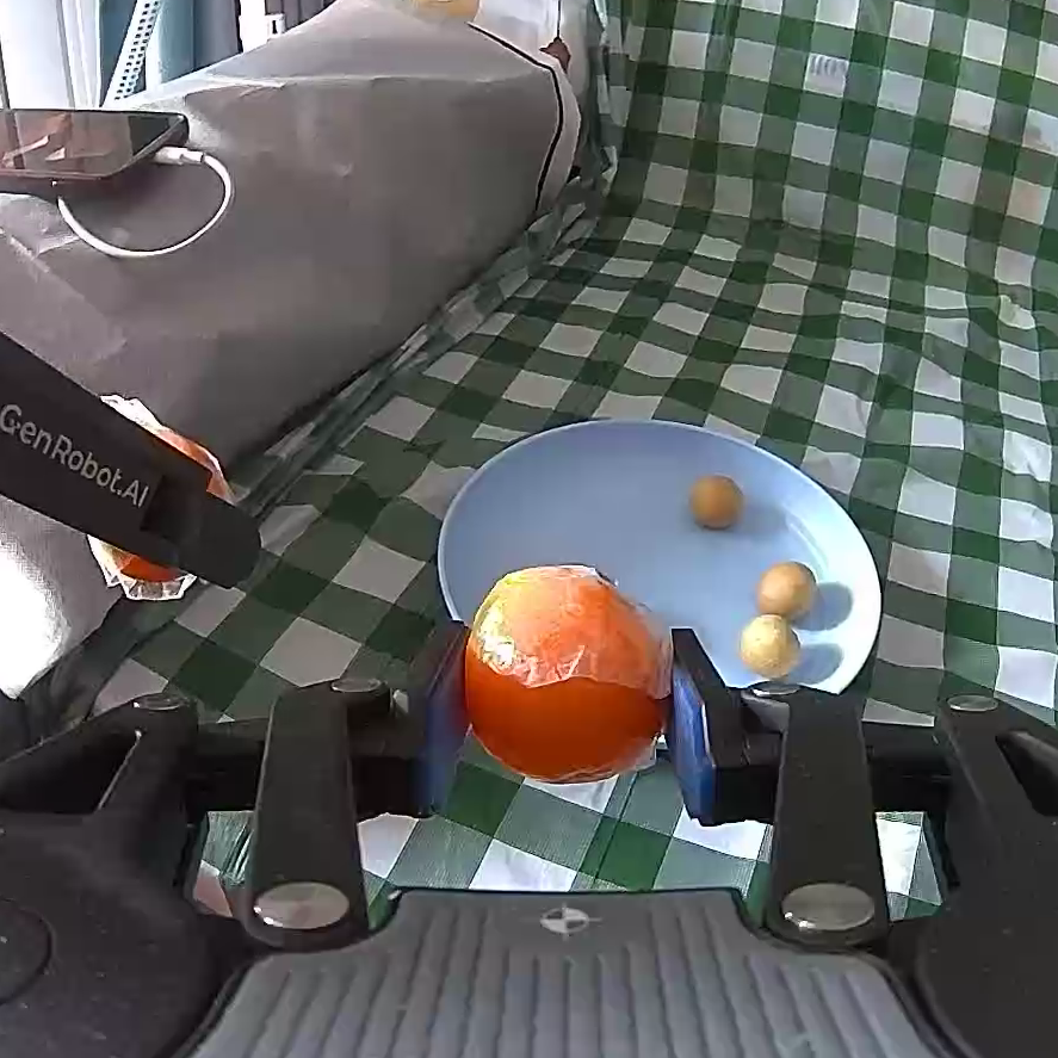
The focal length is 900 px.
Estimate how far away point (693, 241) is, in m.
0.694
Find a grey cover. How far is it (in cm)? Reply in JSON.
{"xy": [389, 142], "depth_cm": 48.3}
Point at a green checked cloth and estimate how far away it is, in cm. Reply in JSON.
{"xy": [1045, 168], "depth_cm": 61.4}
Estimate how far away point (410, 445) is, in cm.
47.6
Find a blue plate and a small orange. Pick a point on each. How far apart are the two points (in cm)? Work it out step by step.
Blue plate: at (594, 492), depth ~ 44.6 cm
Small orange: at (568, 674), depth ~ 12.1 cm
Difference in the image plane ~ 1.4 cm
Depth difference = 44.6 - 12.1 = 32.5 cm
Distance = sqrt(difference in the image plane**2 + depth difference**2) = sqrt(1.4**2 + 32.5**2) = 32.5 cm
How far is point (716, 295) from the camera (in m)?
0.630
